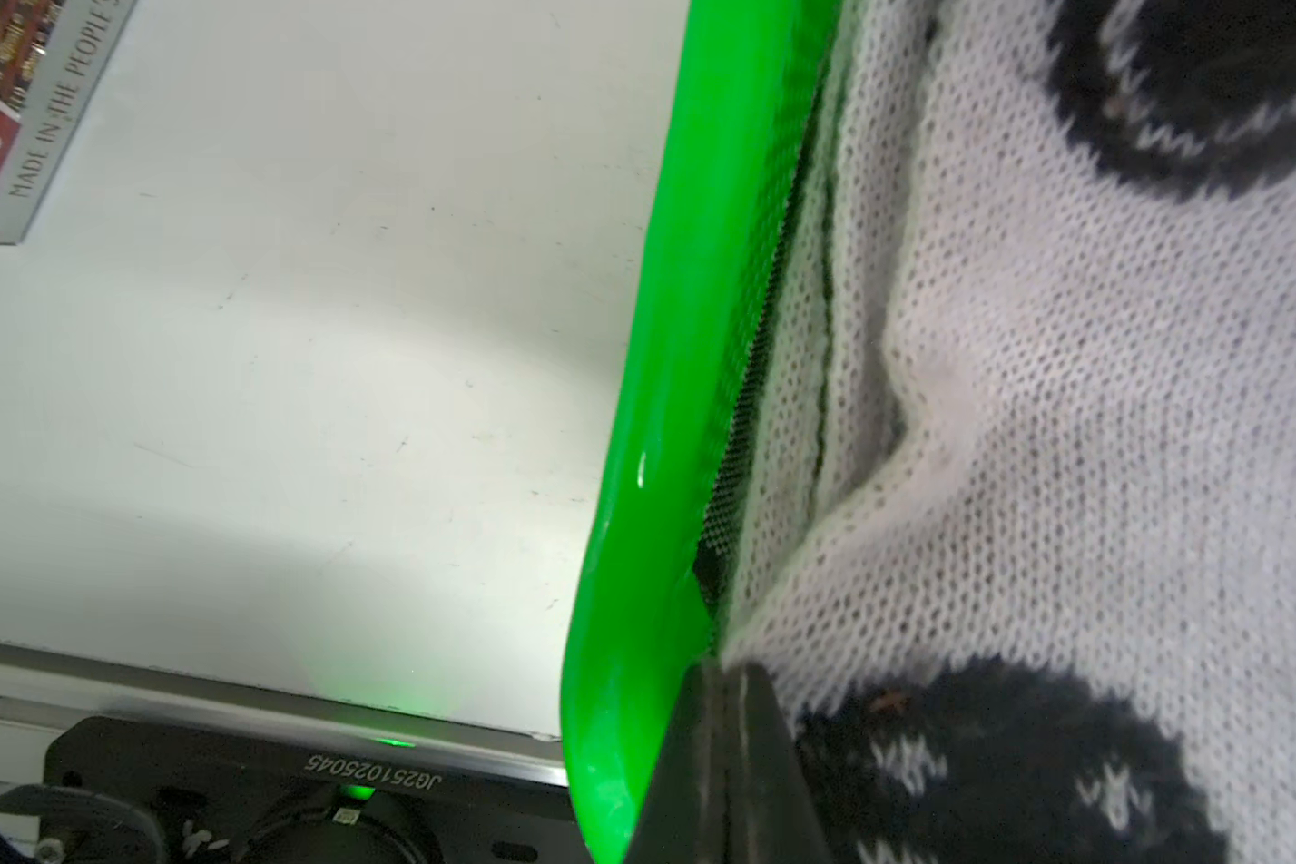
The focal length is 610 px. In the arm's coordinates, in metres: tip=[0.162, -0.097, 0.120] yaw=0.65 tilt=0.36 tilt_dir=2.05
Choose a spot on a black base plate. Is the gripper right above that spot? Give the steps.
Black base plate: at (324, 770)
Spot straight below the gripper: (717, 468)
Gap right in the picture ~ -0.133 m
Gap up in the picture ~ -0.094 m
Picture right, in the arm's axes = (cos(yaw), sin(yaw)) = (cos(0.65), sin(0.65)) = (0.796, 0.605)
Picture up, in the arm's axes = (-sin(yaw), cos(yaw)) = (-0.605, 0.796)
Move = gap right * picture right + gap up * picture up = -0.133 * (0.796, 0.605) + (-0.094) * (-0.605, 0.796) = (-0.049, -0.155) m
Goal = tip + move = (0.162, -0.097) + (-0.049, -0.155) = (0.113, -0.252) m
Distance to move = sqrt((-0.049)**2 + (-0.155)**2) = 0.163 m
Lined up (within 0.02 m)? 0.163 >= 0.02, so no
